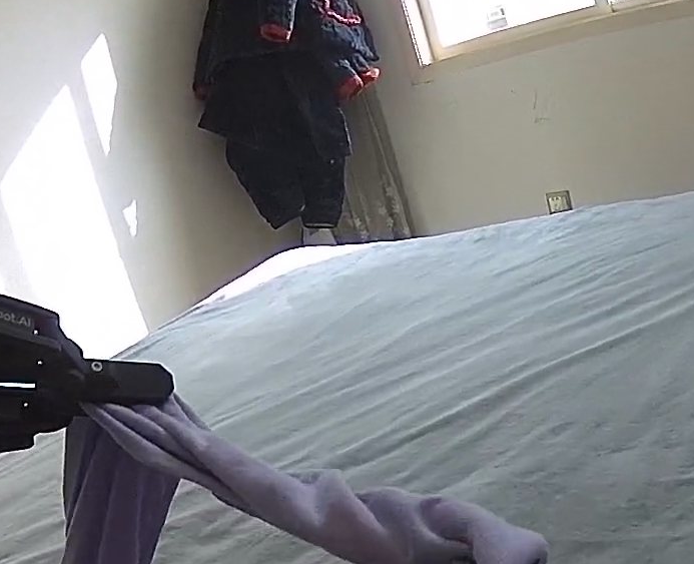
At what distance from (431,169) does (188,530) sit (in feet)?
7.639

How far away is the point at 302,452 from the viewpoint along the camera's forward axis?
0.712 metres

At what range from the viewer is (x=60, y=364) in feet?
0.890

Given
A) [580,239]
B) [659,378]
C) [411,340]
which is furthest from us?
[580,239]

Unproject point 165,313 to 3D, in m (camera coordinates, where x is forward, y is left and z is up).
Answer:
(2.451, 0.609, -0.090)

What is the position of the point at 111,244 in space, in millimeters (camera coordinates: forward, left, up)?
(2330, 763, 135)

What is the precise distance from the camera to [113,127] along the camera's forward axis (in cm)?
238.0

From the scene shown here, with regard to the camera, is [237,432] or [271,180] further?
[271,180]

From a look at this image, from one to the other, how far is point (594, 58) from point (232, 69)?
1245mm

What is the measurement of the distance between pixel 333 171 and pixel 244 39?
1.891ft

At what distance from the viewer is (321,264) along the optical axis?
176.8cm

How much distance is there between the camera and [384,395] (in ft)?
2.607

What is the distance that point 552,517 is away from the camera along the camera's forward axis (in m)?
0.456

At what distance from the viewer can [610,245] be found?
111.4 cm

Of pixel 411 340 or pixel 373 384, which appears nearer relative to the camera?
pixel 373 384

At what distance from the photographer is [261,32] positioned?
2468mm

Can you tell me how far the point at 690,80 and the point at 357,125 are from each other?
4.009ft

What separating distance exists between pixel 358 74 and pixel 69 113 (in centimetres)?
99.1

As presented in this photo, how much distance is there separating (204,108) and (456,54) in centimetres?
91.8

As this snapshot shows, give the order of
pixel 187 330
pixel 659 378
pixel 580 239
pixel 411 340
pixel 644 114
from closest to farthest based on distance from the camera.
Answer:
pixel 659 378 < pixel 411 340 < pixel 580 239 < pixel 187 330 < pixel 644 114

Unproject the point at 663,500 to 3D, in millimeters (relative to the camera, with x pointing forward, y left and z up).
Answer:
(428, -199, -137)

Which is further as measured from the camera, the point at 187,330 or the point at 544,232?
the point at 187,330

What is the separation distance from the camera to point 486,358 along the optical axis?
80.6 centimetres
